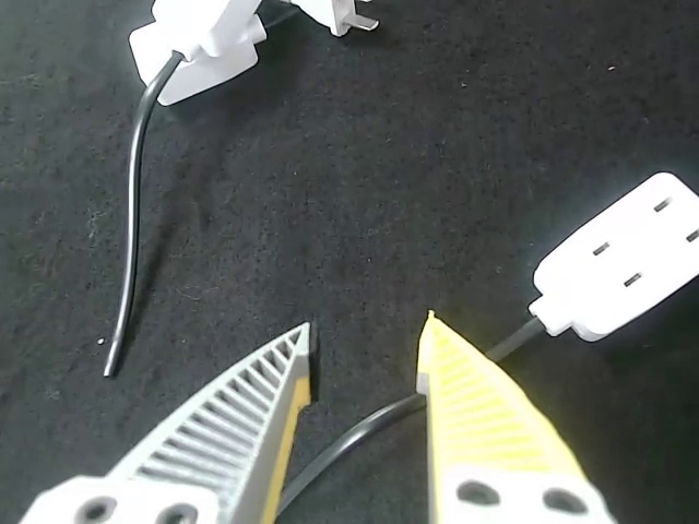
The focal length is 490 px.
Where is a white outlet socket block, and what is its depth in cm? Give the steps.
Location: (628, 255)
Endpoints: (591, 221), (652, 307)
Span in the image = sqrt((652 - 591)^2 + (307 - 221)^2) = 105 px
Physical span: about 2.7 cm
Depth = focal length * physical span / span in the image = 490 * 2.7 / 105 = 12.6 cm
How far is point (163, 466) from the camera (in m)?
0.085
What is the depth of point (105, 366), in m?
0.172
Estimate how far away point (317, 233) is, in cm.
16.8
